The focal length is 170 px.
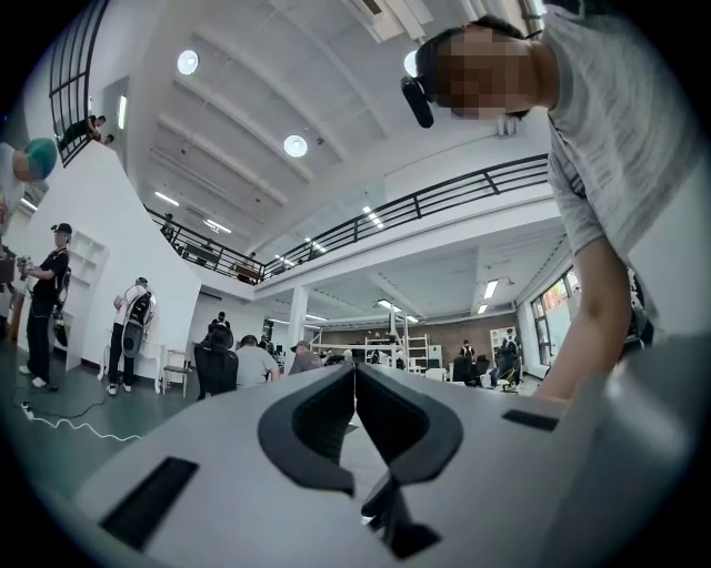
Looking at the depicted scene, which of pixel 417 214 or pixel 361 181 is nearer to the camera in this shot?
pixel 417 214

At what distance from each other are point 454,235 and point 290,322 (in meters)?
3.330

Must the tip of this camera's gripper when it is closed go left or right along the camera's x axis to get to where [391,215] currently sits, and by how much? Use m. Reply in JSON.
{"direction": "right", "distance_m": 0.752}

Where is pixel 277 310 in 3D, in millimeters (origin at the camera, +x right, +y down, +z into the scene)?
(-2858, 1042, 5895)

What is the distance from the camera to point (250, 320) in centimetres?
535.7

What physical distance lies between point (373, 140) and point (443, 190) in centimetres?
283.2

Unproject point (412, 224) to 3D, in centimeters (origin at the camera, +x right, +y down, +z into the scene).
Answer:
(87.7, -86.2, 235.2)

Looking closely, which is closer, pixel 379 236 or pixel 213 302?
pixel 379 236

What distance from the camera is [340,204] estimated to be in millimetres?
5771

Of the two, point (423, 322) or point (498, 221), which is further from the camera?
point (423, 322)

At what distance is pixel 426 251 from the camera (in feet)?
7.299

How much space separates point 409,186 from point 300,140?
2.541 metres

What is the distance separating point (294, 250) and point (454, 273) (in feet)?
13.840

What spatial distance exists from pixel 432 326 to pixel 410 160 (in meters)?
5.650

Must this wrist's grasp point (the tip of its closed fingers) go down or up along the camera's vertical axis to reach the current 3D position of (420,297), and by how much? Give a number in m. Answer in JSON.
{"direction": "down", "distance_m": 0.413}

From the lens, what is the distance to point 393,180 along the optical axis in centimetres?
346.2

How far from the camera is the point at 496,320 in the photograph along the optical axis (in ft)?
15.997

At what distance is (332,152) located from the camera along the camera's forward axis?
4229mm

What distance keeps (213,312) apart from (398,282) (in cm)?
560.7

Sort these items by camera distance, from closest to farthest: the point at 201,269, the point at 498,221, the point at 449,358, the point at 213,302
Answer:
the point at 498,221
the point at 201,269
the point at 213,302
the point at 449,358

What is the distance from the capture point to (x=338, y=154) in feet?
13.587

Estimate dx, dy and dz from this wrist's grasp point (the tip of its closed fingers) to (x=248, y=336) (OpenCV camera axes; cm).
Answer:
(-127.0, 60.1, 165.4)

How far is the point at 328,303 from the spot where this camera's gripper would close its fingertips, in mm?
5195

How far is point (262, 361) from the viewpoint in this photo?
1551mm

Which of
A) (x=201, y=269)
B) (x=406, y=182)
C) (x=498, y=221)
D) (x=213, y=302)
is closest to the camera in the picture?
(x=498, y=221)

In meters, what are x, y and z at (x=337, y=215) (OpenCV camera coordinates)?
(-0.649, -2.601, 6.260)

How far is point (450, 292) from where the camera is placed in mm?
4384
